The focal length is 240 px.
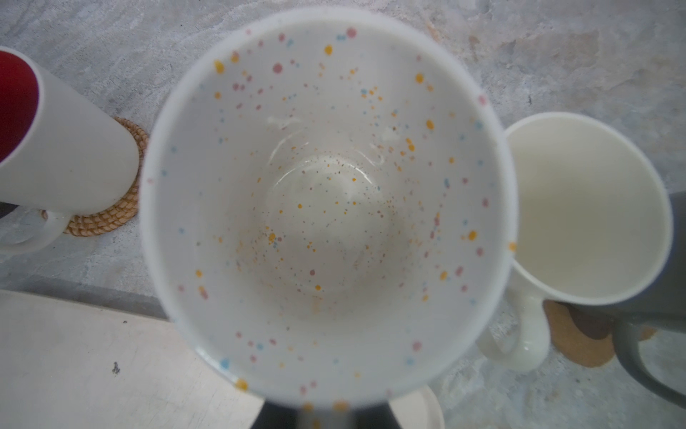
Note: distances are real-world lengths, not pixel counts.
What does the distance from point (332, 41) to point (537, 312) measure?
0.445 ft

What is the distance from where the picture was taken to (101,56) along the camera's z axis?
0.247 metres

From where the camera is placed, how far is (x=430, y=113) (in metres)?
0.072

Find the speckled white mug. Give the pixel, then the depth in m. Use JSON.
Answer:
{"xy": [326, 205], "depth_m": 0.139}

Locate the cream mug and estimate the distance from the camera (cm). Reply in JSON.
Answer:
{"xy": [590, 211], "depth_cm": 13.0}

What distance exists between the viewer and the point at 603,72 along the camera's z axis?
0.799 ft

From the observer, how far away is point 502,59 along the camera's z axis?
24.6cm

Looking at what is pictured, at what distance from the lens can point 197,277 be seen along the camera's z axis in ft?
0.213

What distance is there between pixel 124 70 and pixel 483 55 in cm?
36.7

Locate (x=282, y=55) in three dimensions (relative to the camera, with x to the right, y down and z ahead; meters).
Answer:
(-0.011, -0.041, 0.066)

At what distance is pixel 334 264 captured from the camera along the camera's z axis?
0.136m

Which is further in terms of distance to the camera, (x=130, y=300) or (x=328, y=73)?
(x=130, y=300)

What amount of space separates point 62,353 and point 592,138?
14.68 inches

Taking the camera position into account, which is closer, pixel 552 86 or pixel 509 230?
pixel 509 230

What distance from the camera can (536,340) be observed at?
4.18 inches

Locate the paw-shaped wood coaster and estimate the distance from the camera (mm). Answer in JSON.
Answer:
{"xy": [579, 346], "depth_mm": 189}

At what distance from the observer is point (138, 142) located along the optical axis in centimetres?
22.3

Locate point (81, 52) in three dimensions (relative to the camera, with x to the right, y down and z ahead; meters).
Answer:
(-0.250, -0.158, 0.248)

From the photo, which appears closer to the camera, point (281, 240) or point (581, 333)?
point (281, 240)
